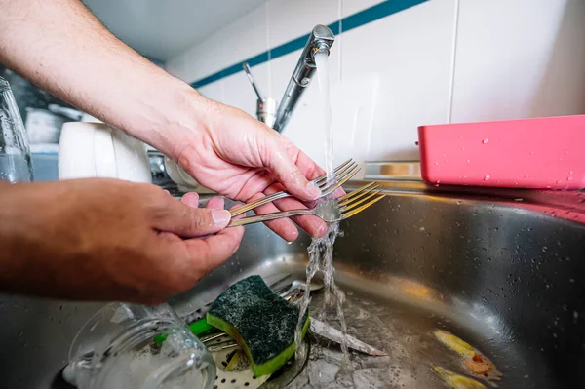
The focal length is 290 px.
Could a parallel gripper set to 10 cm close around the bundle of forks at column 323, row 203? Yes.
How long is the running water stream at column 332, row 233 physically? Reply in plain English. 35.8 cm.
Hey, how wide's the green sponge at column 257, row 323? Reply in plain English. 5.8 cm, roughly.
Tell me the distance between the camera and the fork at column 328, row 208. Reply in plain English. The fork at column 328, row 208 sits about 28.7 cm away.
